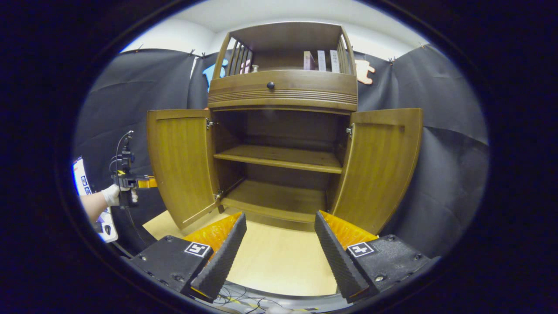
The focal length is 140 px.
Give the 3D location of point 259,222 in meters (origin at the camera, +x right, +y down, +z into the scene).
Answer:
(-0.076, 0.256, 0.459)

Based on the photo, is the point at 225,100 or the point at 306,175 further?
the point at 306,175

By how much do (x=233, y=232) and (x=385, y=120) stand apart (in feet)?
0.780

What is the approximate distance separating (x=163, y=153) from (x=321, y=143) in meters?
0.551

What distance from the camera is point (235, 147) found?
1.687 ft

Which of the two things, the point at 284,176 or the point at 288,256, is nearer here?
the point at 288,256

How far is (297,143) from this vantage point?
586 mm

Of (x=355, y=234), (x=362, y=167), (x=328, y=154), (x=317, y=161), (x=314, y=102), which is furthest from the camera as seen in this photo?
(x=328, y=154)

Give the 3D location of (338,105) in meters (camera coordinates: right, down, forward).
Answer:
(0.133, -0.141, 0.274)

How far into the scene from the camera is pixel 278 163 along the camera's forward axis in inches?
14.16

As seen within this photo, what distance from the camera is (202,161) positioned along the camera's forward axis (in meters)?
0.358

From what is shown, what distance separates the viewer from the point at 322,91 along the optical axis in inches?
10.73

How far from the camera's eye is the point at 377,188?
6.74 inches

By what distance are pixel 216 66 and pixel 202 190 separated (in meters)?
0.455

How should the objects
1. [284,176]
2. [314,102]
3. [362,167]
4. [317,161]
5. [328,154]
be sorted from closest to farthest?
[362,167] → [314,102] → [317,161] → [328,154] → [284,176]

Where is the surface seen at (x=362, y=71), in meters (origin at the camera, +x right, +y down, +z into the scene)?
(0.451, -0.548, 0.508)

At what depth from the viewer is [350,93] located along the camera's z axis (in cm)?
25.8

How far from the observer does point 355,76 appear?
0.791 feet

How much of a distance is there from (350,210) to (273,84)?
0.367 meters

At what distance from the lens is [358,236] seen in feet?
0.264

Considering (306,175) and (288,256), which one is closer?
(288,256)

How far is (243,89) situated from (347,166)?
33.6 centimetres

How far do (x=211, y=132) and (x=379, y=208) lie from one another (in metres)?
0.445
